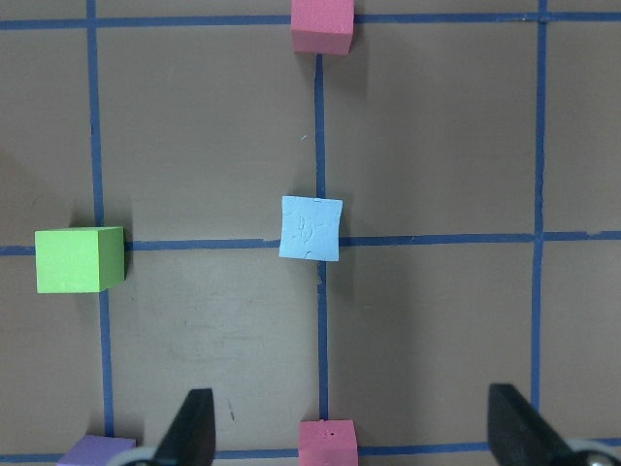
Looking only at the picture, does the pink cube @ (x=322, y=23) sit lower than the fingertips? no
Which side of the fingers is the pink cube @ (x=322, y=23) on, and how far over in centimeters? left by 0.6
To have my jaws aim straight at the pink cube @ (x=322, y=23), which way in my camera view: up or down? up
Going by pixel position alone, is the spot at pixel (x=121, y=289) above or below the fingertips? above
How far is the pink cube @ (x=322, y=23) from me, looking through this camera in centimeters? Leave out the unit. 43.5
